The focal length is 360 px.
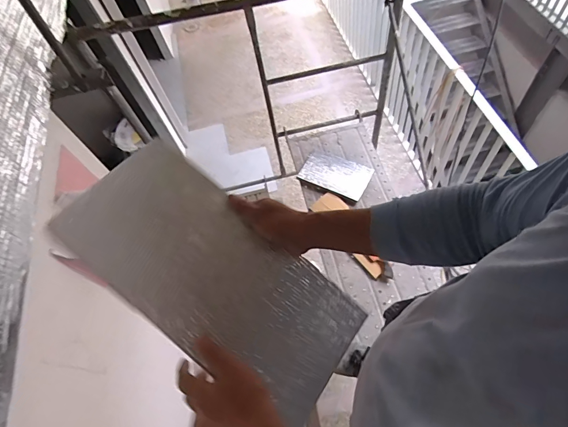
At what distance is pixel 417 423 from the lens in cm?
26.1

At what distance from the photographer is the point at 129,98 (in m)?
2.37

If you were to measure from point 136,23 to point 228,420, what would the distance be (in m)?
1.28

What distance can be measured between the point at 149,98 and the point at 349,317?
94.22 inches

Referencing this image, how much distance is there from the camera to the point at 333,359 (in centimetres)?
53.1

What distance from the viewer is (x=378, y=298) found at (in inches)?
53.92

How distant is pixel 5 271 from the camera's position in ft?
0.81

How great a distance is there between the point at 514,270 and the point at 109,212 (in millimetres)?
495

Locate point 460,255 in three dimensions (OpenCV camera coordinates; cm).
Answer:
(21.9, 5.2, 43.2)

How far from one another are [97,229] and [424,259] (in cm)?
43.9

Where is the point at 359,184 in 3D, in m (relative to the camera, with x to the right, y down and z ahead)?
(0.340, -0.129, 1.585)

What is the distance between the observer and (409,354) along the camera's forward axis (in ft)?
1.04

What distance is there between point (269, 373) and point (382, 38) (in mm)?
2524

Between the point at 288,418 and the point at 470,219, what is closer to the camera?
the point at 470,219

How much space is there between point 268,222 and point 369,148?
1326mm

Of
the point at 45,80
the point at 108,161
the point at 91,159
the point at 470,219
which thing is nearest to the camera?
the point at 45,80

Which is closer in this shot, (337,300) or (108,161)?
(337,300)

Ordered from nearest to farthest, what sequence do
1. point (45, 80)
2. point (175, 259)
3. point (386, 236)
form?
point (45, 80), point (386, 236), point (175, 259)

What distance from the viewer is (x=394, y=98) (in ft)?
8.31

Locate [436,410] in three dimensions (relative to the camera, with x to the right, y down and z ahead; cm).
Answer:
(11.0, 14.0, 25.8)

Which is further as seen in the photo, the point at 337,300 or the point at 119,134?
the point at 119,134

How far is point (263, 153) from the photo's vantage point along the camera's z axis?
281.9cm

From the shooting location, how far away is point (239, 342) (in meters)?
0.51
